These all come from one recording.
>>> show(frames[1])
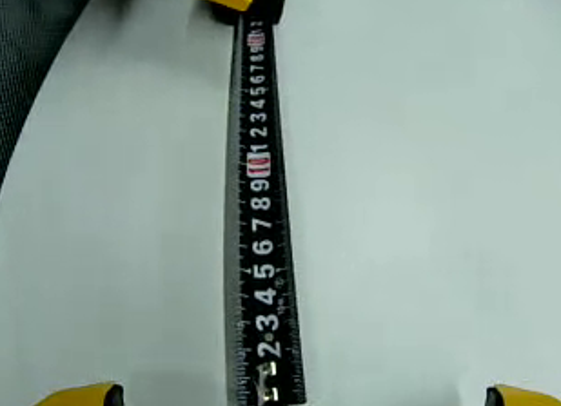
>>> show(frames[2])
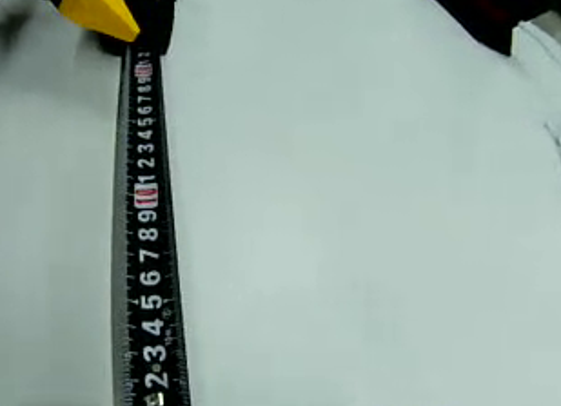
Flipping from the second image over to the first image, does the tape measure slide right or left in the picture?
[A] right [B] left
A
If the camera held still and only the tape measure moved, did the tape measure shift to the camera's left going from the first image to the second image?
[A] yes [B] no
A
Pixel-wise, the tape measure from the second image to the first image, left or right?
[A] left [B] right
B
